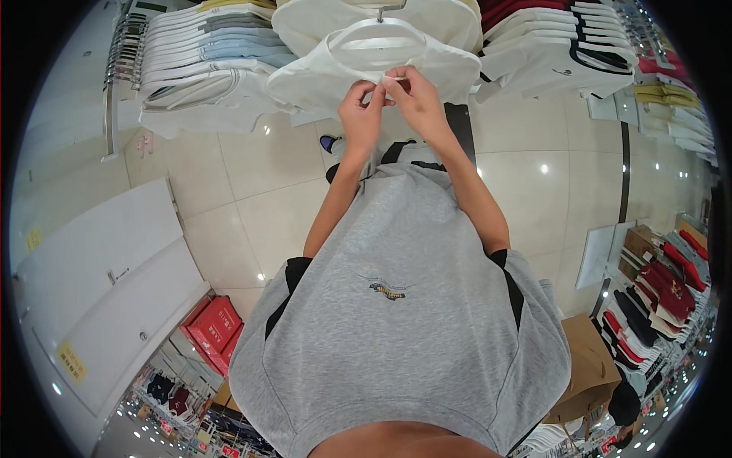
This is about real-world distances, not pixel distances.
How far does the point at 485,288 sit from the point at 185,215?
232.9 cm

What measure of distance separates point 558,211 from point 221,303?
291.7 centimetres

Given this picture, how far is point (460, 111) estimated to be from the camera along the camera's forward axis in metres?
1.219

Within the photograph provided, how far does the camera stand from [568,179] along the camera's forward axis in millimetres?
1230

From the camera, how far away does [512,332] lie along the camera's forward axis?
0.193 meters

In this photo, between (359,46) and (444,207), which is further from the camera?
(444,207)

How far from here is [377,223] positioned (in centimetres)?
29.7

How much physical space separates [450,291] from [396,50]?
0.351 metres

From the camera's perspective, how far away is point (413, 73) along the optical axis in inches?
10.76

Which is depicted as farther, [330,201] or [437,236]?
[330,201]

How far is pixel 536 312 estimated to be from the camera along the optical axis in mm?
227

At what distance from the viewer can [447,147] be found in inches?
12.08

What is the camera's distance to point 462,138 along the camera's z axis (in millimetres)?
1249

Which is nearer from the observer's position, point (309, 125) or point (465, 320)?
point (465, 320)

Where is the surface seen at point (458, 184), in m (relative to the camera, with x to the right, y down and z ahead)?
(0.142, -0.085, 0.344)

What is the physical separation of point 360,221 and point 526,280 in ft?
0.827

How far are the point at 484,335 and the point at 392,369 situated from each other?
94 mm

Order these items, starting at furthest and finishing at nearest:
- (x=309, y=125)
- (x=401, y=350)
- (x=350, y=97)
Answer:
1. (x=309, y=125)
2. (x=350, y=97)
3. (x=401, y=350)

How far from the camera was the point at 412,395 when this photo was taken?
6.00 inches

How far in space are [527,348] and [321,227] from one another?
1.216ft

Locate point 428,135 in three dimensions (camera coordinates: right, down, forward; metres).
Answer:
(0.084, -0.144, 0.299)

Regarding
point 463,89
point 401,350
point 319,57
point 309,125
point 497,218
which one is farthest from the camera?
point 309,125

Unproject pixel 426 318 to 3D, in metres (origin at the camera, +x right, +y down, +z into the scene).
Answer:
(0.055, 0.076, 0.210)
